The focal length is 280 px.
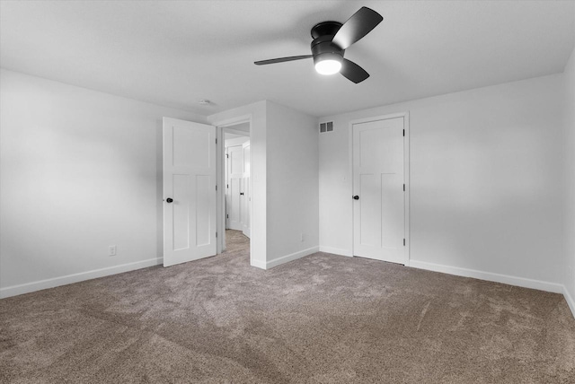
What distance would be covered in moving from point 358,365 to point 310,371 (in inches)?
12.3

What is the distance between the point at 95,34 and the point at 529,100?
4.31 metres

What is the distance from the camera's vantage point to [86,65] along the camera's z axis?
2.77 meters

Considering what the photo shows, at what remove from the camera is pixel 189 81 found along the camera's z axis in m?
3.18

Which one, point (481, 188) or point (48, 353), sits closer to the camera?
point (48, 353)

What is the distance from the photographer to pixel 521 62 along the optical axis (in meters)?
2.72

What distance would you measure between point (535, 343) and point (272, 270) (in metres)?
2.68

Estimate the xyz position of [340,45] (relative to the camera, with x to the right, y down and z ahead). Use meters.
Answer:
(0.39, -1.07, 2.04)

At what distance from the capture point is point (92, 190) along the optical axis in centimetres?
348

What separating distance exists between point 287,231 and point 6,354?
122 inches

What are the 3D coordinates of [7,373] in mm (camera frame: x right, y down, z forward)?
(-1687, 1097, 1696)

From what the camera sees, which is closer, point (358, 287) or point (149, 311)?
point (149, 311)

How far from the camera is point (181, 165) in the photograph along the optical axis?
4195mm

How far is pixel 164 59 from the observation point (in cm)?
264

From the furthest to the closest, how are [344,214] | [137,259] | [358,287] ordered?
[344,214] → [137,259] → [358,287]

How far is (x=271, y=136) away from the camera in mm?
4008

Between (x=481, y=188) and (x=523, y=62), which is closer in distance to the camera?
(x=523, y=62)

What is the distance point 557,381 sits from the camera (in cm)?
164

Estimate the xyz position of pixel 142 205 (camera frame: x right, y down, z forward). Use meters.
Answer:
(-2.04, 0.18, 3.96)

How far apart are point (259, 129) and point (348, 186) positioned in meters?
1.72

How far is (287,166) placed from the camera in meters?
4.32

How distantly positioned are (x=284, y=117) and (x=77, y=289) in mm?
3357

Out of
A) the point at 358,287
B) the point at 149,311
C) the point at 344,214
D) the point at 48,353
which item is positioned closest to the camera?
the point at 48,353
